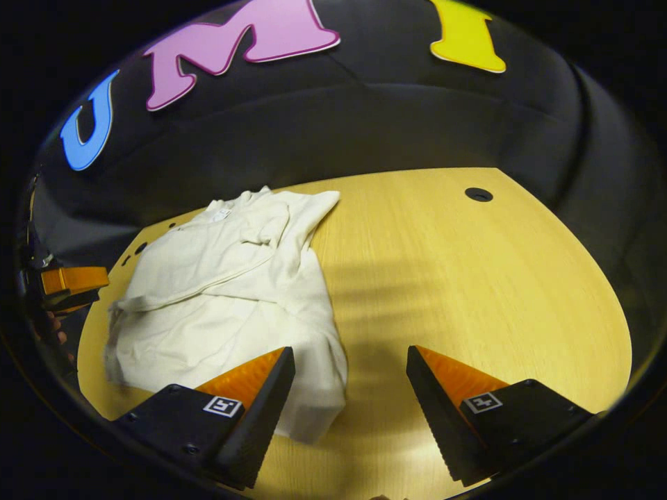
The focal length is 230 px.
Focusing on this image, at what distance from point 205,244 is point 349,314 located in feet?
1.045

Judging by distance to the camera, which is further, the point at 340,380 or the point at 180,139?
the point at 180,139

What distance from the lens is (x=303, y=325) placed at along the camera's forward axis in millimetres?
216

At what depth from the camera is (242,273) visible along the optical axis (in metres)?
0.294

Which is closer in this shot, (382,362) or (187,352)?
(382,362)

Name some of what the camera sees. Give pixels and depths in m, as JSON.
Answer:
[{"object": "table", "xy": [457, 278], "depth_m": 0.227}, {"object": "cream garment", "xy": [228, 292], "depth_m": 0.276}]

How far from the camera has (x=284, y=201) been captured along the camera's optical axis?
0.425 m

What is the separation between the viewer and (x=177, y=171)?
1.326 ft

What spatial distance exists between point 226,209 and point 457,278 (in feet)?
1.597

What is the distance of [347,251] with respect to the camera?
0.303m

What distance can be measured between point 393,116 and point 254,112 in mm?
254

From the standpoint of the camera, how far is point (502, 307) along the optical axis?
18.2 cm

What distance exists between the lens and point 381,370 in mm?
173

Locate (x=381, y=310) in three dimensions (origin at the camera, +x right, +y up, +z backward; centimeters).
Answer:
(4.9, -7.2, -22.2)

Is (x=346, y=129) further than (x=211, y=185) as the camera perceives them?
No

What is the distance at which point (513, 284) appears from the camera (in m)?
0.198

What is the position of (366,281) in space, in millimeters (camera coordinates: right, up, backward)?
(38, -42, -256)

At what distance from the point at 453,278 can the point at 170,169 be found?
0.606 m
